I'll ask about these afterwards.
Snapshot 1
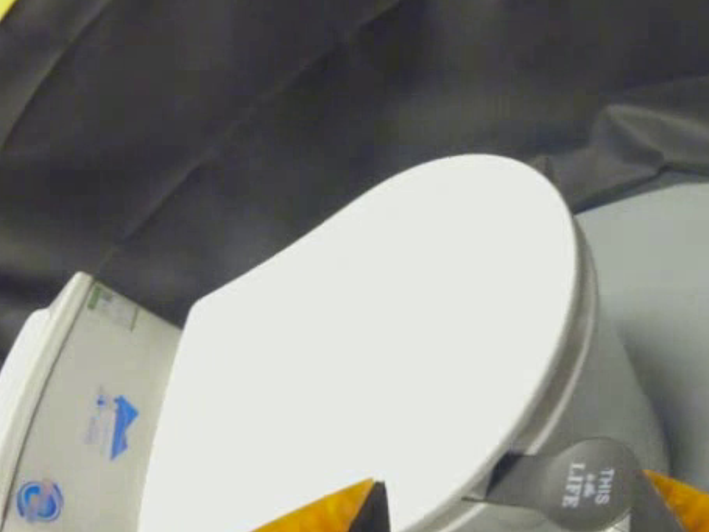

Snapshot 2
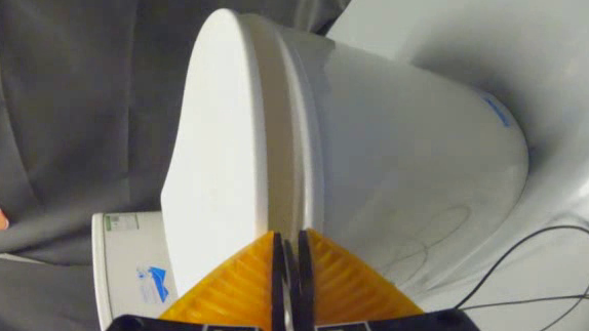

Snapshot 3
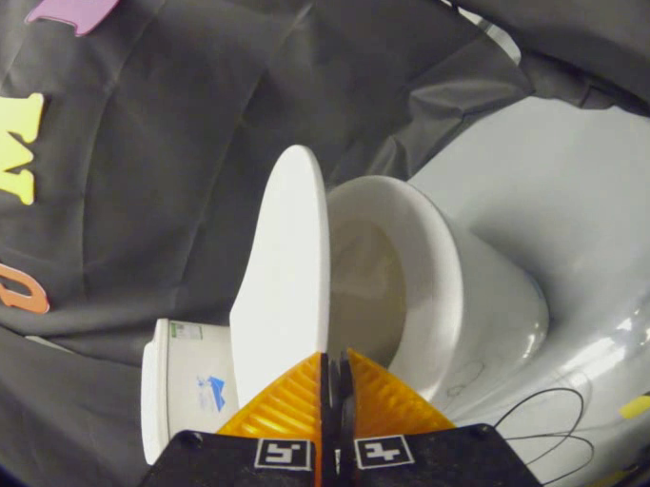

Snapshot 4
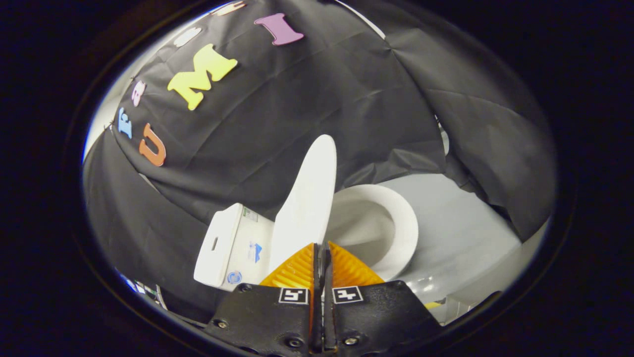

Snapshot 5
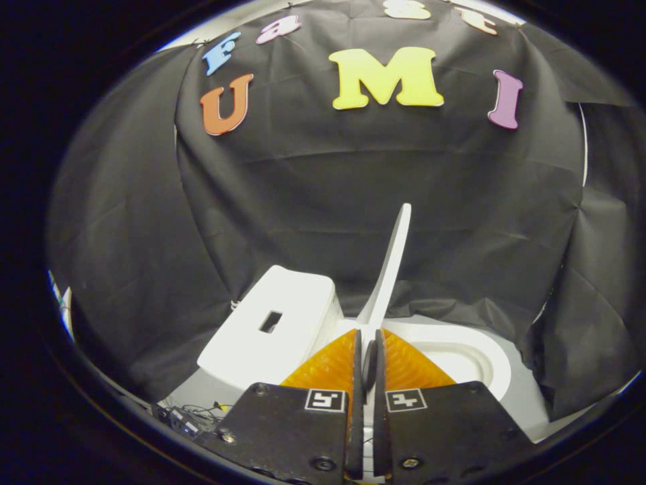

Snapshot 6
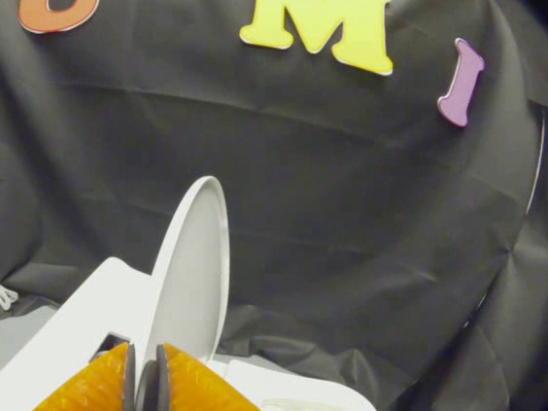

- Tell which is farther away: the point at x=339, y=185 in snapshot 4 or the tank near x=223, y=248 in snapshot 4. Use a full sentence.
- Ranking the point at x=339, y=185 in snapshot 4 and the tank near x=223, y=248 in snapshot 4 by depth, the farther comes out as the point at x=339, y=185 in snapshot 4.
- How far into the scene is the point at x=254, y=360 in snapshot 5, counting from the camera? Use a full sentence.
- In camera coordinates, the point at x=254, y=360 in snapshot 5 has a depth of 31.7 cm.
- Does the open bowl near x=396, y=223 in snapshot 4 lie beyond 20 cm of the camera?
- Yes.
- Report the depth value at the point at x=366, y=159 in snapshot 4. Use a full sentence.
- The distance between the lens and the point at x=366, y=159 in snapshot 4 is 103.8 cm.
